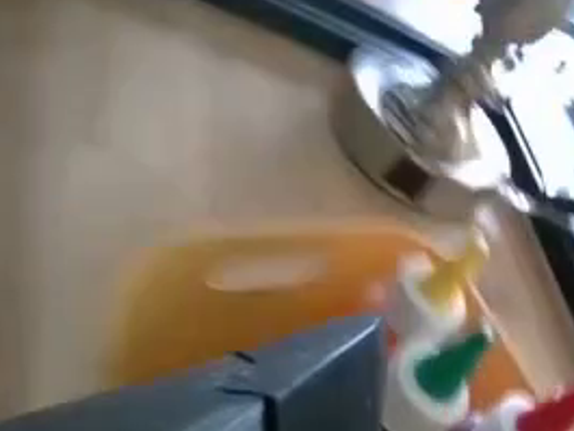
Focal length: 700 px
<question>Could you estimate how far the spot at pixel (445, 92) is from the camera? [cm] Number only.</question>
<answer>43.5</answer>
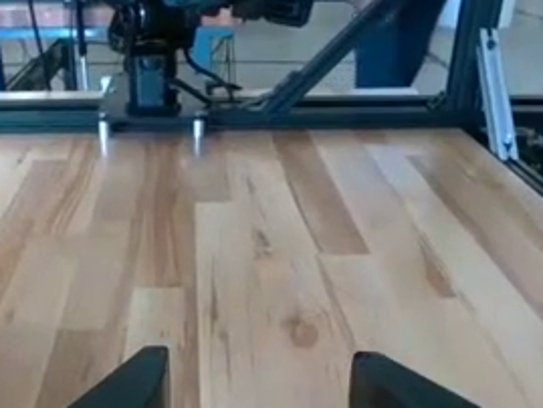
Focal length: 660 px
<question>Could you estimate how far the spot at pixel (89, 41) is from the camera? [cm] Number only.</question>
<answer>164.8</answer>
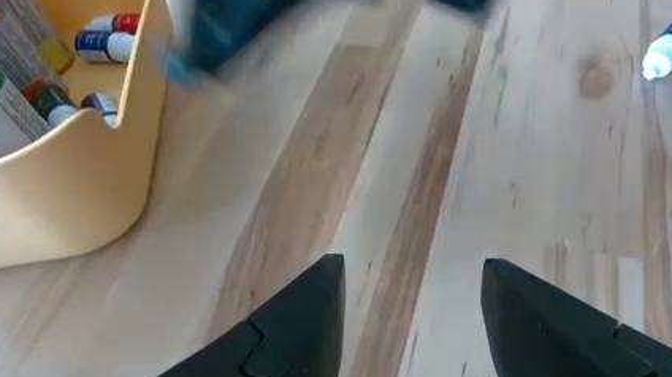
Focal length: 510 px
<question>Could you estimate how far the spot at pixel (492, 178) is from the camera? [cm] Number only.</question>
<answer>24.6</answer>
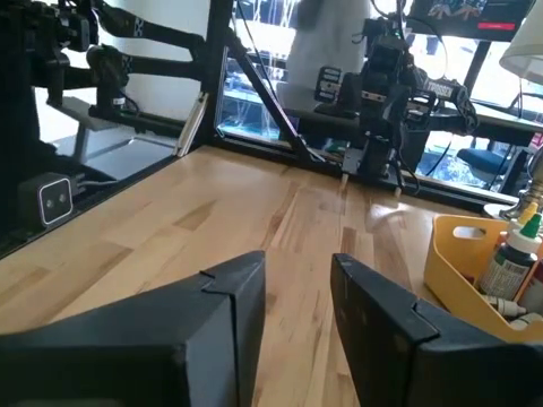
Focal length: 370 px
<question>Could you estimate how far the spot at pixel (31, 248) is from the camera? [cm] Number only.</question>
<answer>36.7</answer>
